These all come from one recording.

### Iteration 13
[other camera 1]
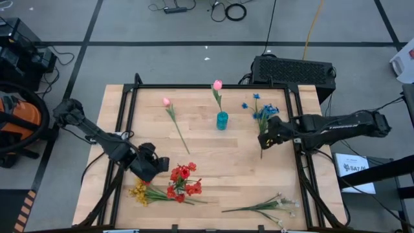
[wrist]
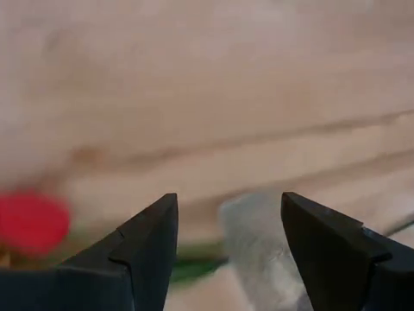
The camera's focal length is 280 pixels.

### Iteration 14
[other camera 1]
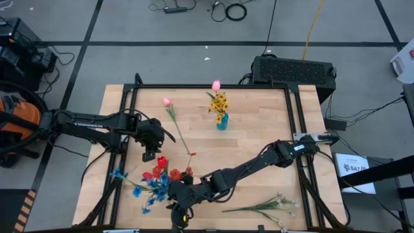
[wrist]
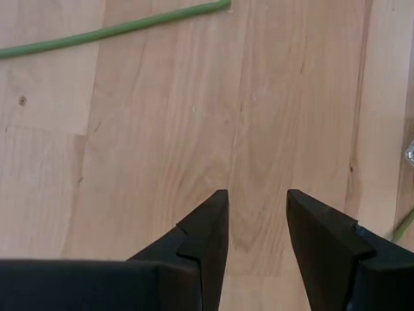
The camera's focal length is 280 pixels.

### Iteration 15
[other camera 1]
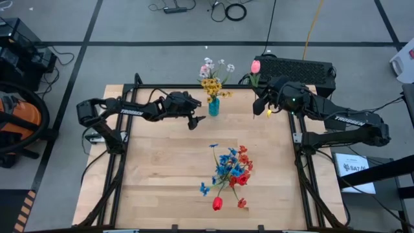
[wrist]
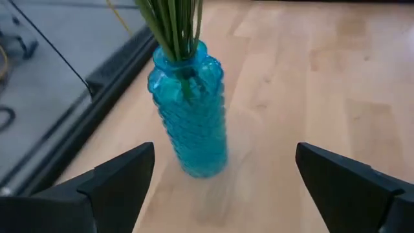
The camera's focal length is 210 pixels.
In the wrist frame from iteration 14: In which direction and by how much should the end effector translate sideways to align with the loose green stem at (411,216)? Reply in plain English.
Roughly 138mm to the right for the loose green stem at (411,216).
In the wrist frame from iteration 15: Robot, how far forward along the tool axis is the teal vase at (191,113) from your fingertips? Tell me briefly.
Something like 40mm.
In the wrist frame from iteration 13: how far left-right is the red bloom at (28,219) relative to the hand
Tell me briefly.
About 125mm to the left.
